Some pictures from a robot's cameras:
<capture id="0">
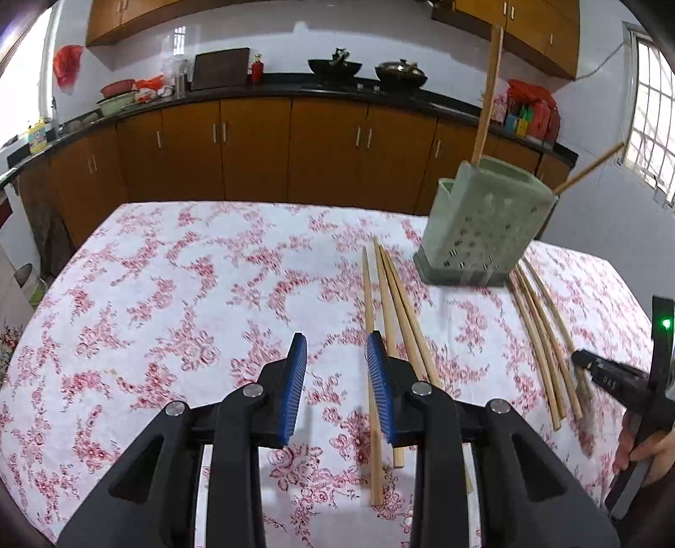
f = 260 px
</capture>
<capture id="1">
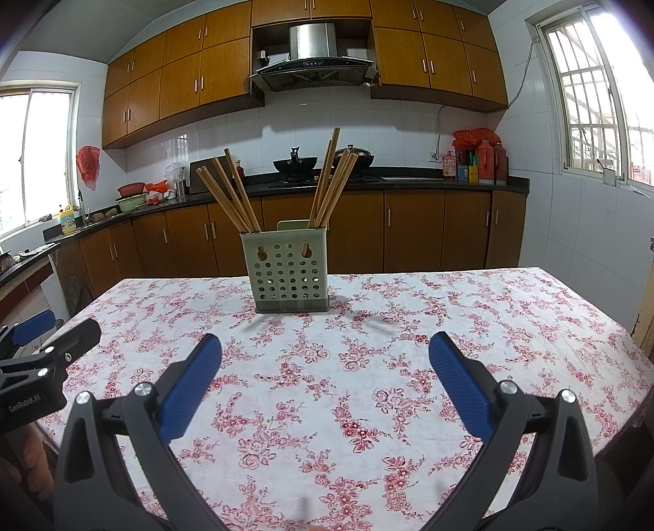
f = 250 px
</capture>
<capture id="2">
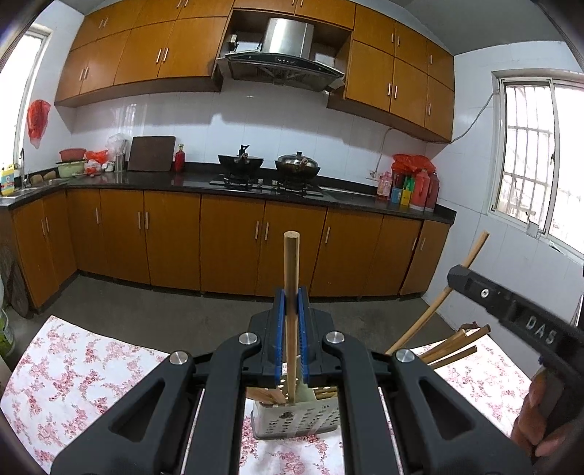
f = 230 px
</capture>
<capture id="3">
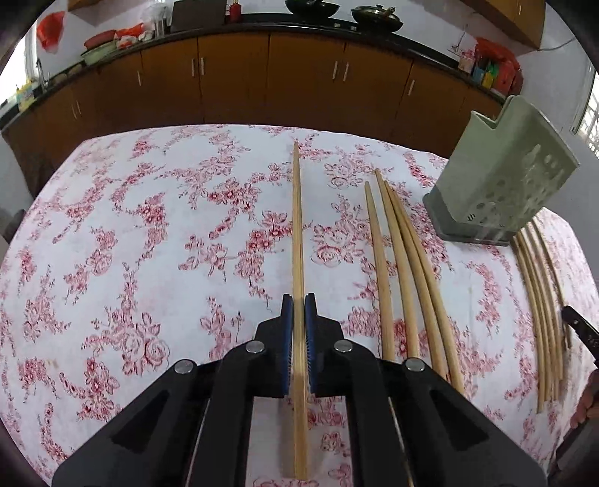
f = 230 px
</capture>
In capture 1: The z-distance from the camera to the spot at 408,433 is 7.6 inches.
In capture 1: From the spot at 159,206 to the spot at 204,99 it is 34.6 inches.
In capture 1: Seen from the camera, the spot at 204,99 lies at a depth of 54.7 inches.
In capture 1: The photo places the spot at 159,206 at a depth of 60.9 inches.
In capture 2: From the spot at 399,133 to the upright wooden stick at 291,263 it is 87.7 inches.
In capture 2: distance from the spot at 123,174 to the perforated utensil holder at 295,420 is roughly 73.2 inches
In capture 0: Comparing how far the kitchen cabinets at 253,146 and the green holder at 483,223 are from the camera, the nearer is the green holder.
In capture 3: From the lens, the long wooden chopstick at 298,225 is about 6.3 inches away.
